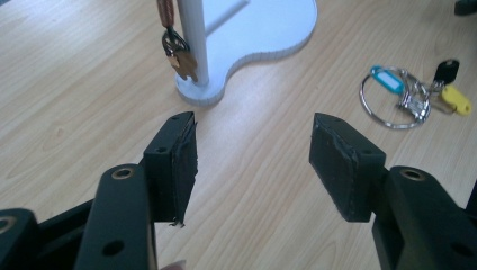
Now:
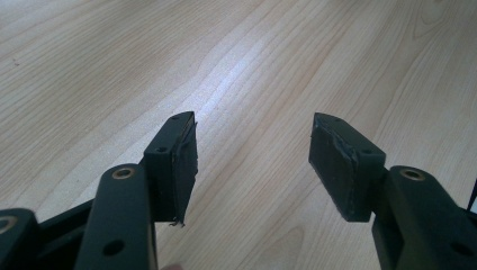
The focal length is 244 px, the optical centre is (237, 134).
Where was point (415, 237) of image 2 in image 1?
on the gripper
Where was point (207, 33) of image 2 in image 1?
[244, 135]
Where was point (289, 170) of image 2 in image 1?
[306, 237]
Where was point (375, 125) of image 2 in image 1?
hidden
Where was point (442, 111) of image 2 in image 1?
hidden
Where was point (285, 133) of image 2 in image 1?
[302, 209]
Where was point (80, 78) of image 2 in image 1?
hidden
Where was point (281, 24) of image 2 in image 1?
[297, 120]
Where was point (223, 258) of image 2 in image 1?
out of view
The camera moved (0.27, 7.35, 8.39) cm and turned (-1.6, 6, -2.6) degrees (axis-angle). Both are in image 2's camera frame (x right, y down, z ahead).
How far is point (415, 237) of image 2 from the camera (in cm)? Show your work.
Match in image 1: it moves with the camera, so can't triangulate
Depth: about 5.4 cm
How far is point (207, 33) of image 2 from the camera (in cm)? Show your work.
Match in image 1: (244, 135)
Lens distortion: small
With the camera's turn undone = (244, 135) rotated by (1.6, -6, 2.6) degrees = (219, 128)
Shift in y = 128 - 33 = 95 px
Pixels from centre = 128 - 134 = -6 px
Depth = (focal length * move down - pixels from centre * move ahead) / shift = (244 * 7.35 - (-6) * 8.39) / 95 = (1793.4 - (-50.34)) / 95 = 1843.74 / 95 = 19.4 cm
